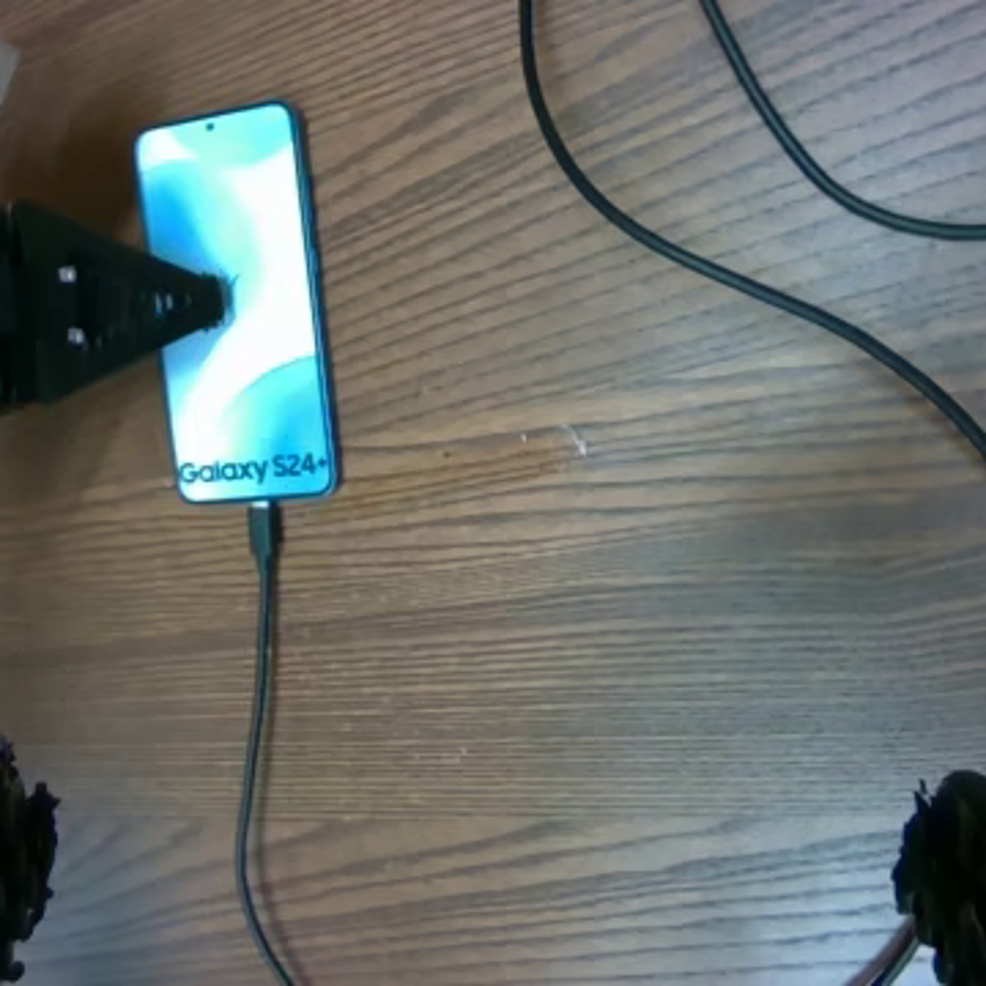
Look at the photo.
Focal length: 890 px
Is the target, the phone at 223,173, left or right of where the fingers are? left
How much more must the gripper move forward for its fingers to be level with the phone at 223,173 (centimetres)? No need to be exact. 31 centimetres
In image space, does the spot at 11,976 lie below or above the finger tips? below
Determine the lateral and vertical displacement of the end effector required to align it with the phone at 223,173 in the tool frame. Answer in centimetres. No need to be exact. 11 centimetres left and 4 centimetres up
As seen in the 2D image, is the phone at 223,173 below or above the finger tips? above
